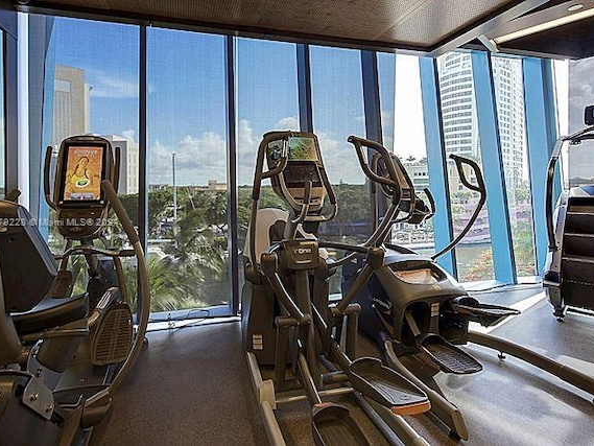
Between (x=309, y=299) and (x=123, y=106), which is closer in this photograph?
(x=309, y=299)

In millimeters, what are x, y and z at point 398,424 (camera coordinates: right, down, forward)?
(484, 962, 2051)

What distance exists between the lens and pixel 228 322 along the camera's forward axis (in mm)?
4347

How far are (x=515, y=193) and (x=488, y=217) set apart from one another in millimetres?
640

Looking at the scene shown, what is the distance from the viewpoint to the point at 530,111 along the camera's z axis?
612cm

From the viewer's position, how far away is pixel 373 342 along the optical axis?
356 cm

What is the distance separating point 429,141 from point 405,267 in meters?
2.74

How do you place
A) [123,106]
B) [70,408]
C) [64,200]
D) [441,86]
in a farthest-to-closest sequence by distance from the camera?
[441,86] → [123,106] → [64,200] → [70,408]

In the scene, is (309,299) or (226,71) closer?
(309,299)

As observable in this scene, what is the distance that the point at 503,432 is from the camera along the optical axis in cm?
224

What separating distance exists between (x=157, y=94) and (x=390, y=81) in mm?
2736

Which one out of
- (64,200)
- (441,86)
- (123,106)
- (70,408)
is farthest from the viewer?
(441,86)

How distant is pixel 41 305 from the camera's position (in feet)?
7.81

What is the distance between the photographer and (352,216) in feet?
16.9

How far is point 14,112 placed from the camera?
3806 millimetres

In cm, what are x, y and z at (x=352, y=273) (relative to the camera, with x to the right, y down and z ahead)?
(48, 43, 373)

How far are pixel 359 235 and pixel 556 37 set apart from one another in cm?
366

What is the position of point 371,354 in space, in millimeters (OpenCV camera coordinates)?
(575, 1018, 3331)

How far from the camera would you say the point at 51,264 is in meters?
1.85

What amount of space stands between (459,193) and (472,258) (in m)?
0.90

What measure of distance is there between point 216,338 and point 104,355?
3.73ft

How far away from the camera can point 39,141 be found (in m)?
4.09

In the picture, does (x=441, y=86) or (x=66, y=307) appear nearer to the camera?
(x=66, y=307)
